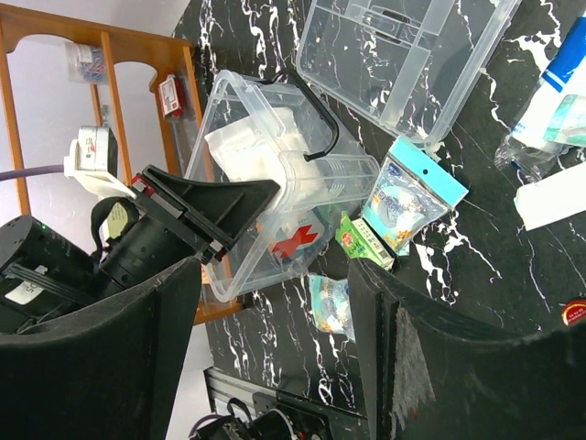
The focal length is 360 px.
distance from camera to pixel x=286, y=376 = 55.5 cm
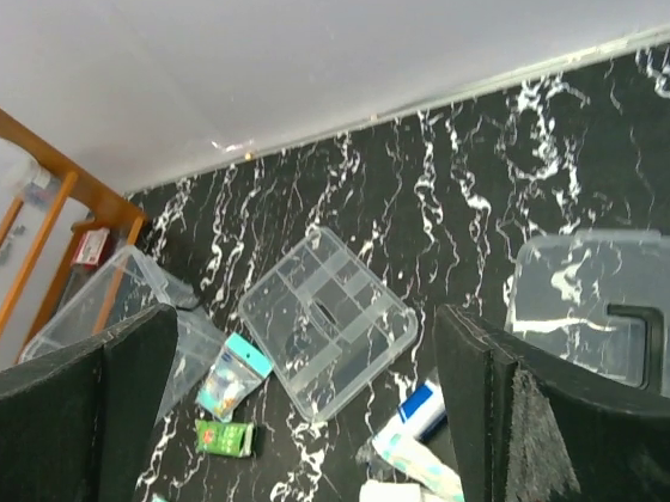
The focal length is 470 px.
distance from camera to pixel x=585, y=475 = 6.5 cm
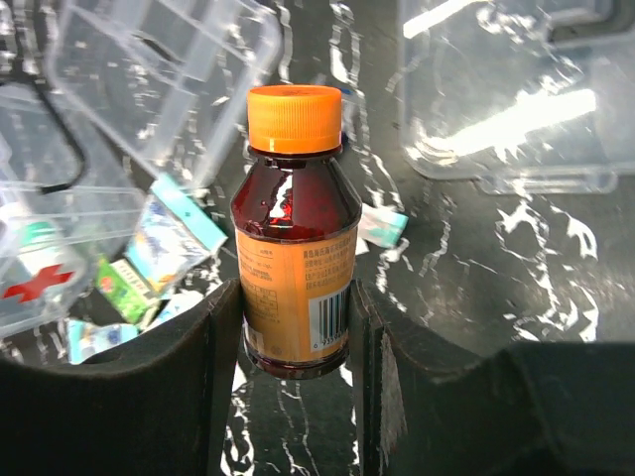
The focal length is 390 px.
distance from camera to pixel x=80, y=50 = 37.5 cm
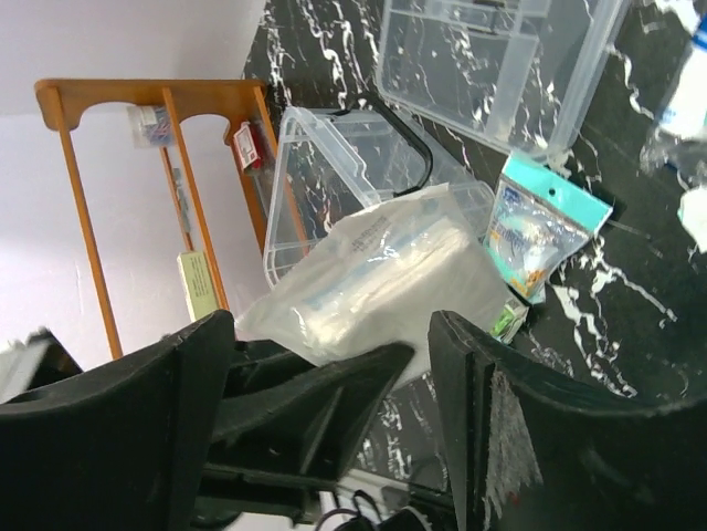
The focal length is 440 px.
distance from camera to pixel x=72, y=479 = 6.1 cm
